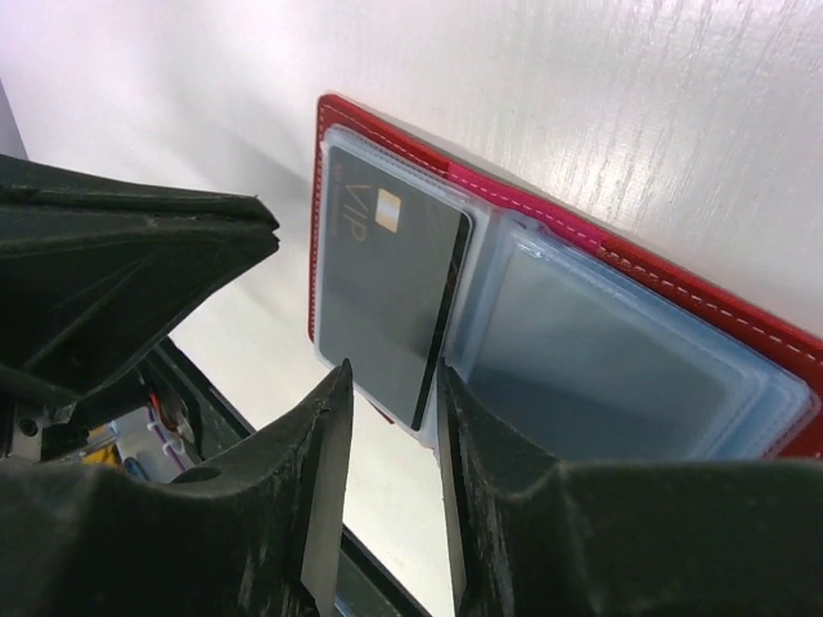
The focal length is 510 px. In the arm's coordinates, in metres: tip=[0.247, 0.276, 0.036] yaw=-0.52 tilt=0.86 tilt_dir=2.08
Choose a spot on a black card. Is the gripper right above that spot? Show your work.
Black card: pixel (395, 243)
Spot straight below the gripper: (426, 360)
Offset right in the picture ≈ -0.012 m
Offset up in the picture ≈ 0.036 m
Picture right, in the arm's axes = (cos(yaw), sin(yaw)) = (cos(-0.52), sin(-0.52)) = (0.868, -0.497)
Picture up, in the arm's axes = (-sin(yaw), cos(yaw)) = (0.497, 0.868)
Move = offset right × picture right + offset up × picture up = -0.012 × (0.868, -0.497) + 0.036 × (0.497, 0.868) = (0.007, 0.037) m
Goal = tip + move = (0.247, 0.276) + (0.007, 0.037) = (0.254, 0.313) m
Distance to move = √(0.007² + 0.037²) = 0.038 m
Lined up (within 0.02 m)? 0.038 ≥ 0.02, so no
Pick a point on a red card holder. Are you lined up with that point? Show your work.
Red card holder: pixel (785, 343)
Spot straight below the gripper: (426, 360)
Offset right in the picture ≈ 0.085 m
Offset up in the picture ≈ 0.037 m
Picture right, in the arm's axes = (cos(yaw), sin(yaw)) = (cos(-0.52), sin(-0.52)) = (0.868, -0.497)
Picture up, in the arm's axes = (-sin(yaw), cos(yaw)) = (0.497, 0.868)
Move = offset right × picture right + offset up × picture up = 0.085 × (0.868, -0.497) + 0.037 × (0.497, 0.868) = (0.092, -0.010) m
Goal = tip + move = (0.247, 0.276) + (0.092, -0.010) = (0.339, 0.266) m
Distance to move = √(0.092² + (-0.010)²) = 0.093 m
Lined up (within 0.02 m)? 0.093 ≥ 0.02, so no
